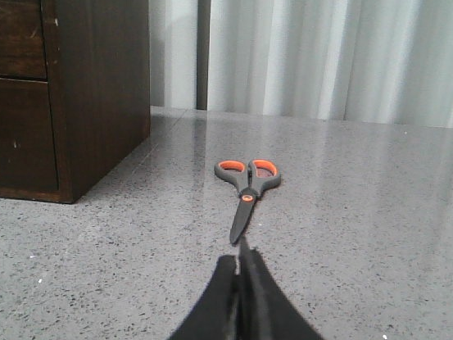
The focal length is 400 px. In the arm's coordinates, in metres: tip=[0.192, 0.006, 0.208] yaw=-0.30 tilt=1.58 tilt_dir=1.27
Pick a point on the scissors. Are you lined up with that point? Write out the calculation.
Scissors: at (247, 184)
Going straight down, the gripper lands: below the picture
Offset right in the picture ≈ 0.011 m
Offset up in the picture ≈ 0.304 m
Picture right, in the arm's axes = (cos(yaw), sin(yaw)) = (cos(-0.30), sin(-0.30)) = (0.955, -0.296)
Picture up, in the arm's axes = (-sin(yaw), cos(yaw)) = (0.296, 0.955)
Move = offset right × picture right + offset up × picture up = 0.011 × (0.955, -0.296) + 0.304 × (0.296, 0.955) = (0.100, 0.287) m
New position = tip + move = (0.192, 0.006) + (0.100, 0.287) = (0.292, 0.293) m
Distance to move = √(0.100² + 0.287²) = 0.304 m
Lined up (within 0.02 m)? 0.304 ≥ 0.02, so no
